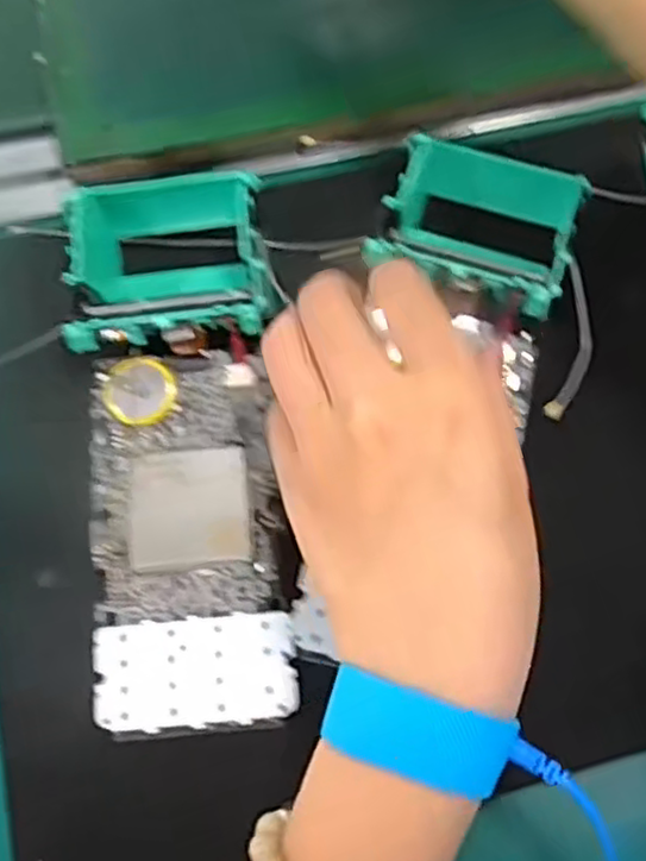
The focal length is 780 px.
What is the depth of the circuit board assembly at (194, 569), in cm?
27.0
